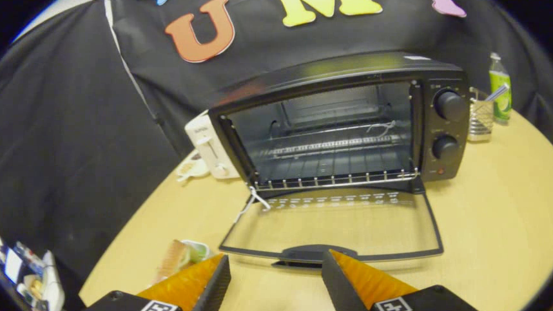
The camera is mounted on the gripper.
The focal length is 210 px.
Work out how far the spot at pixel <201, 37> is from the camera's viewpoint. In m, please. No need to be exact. 0.67 m
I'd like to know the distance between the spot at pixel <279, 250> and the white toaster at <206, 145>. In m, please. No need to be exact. 0.29 m
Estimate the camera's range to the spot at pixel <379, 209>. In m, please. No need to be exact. 0.26 m
